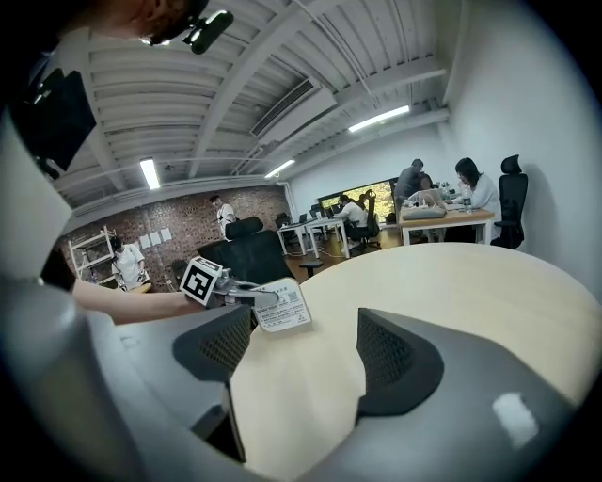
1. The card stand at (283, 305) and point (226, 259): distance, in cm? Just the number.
95.0
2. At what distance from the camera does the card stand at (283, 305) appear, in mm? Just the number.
284
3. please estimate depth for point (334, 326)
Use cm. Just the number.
31.3
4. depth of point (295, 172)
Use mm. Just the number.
4385
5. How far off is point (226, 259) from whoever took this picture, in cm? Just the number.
104.4
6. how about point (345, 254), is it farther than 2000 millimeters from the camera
yep
